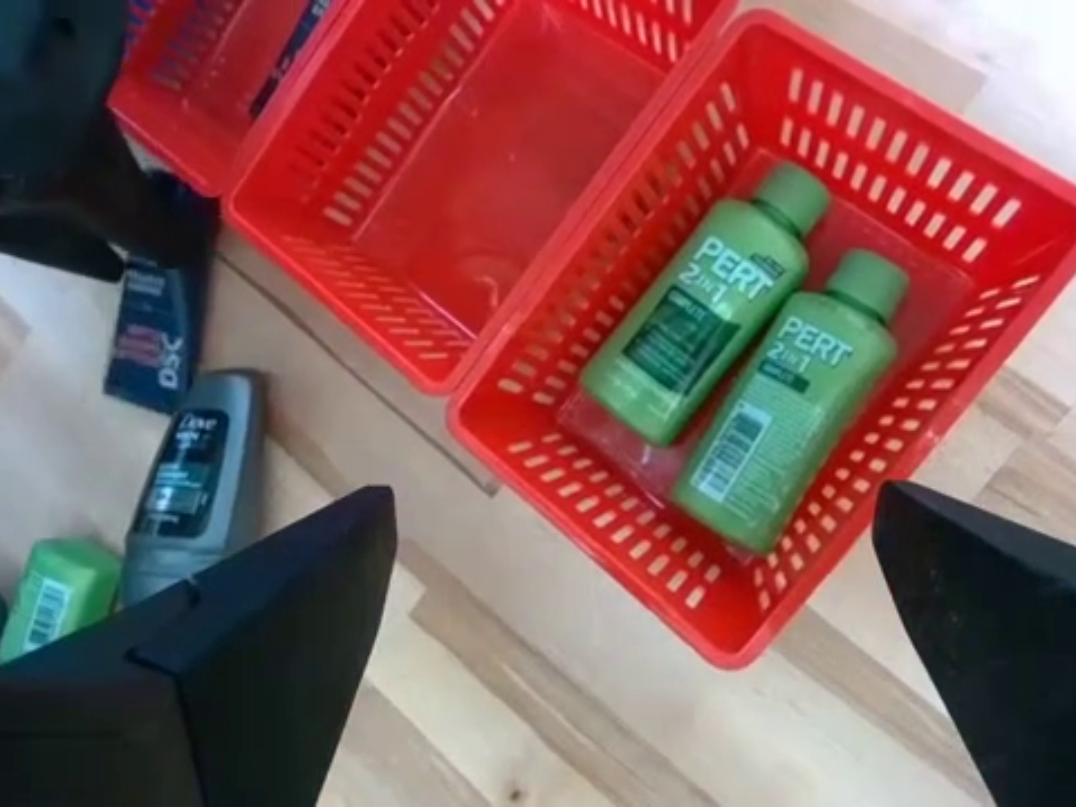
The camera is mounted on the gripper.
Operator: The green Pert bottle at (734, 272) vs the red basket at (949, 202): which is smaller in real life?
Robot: The green Pert bottle
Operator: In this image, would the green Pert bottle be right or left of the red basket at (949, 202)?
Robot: Left
